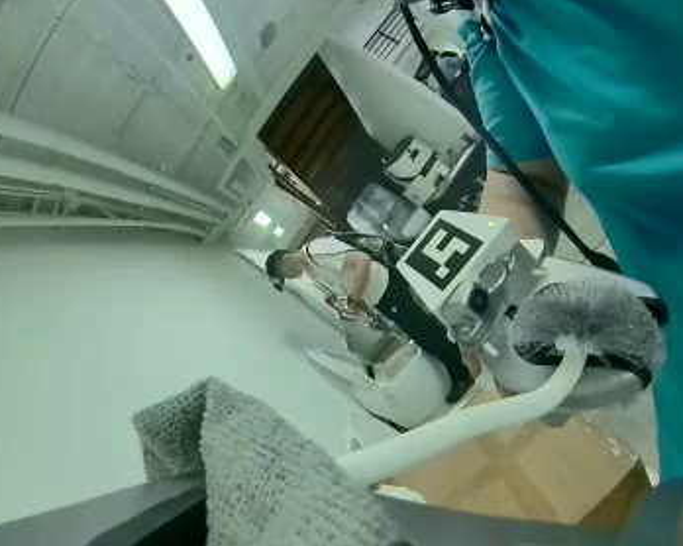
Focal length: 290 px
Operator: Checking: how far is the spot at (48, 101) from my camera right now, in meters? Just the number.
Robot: 0.959
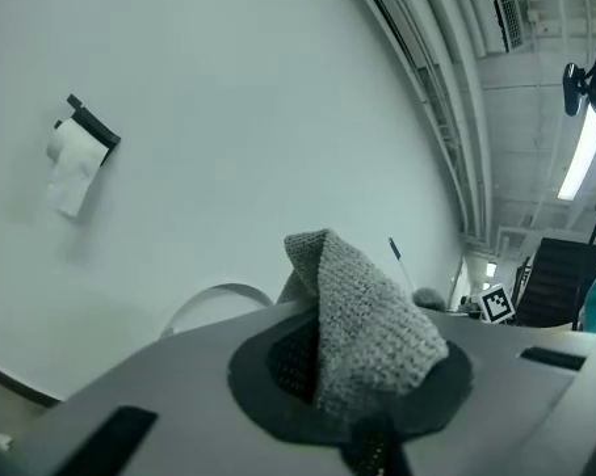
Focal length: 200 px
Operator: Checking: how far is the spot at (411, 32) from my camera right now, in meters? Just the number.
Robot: 0.723
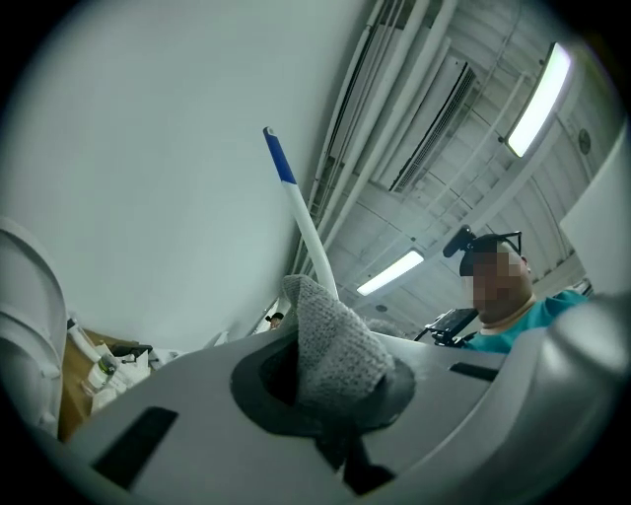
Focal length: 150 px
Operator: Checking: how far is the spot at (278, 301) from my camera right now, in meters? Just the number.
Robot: 4.572
